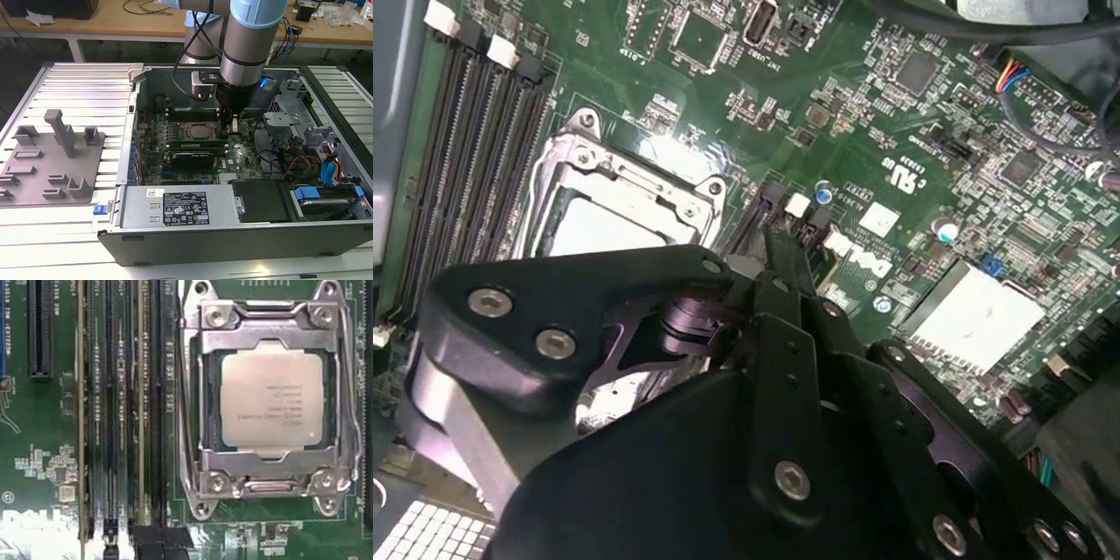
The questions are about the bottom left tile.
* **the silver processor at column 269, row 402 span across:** 4.4 centimetres.
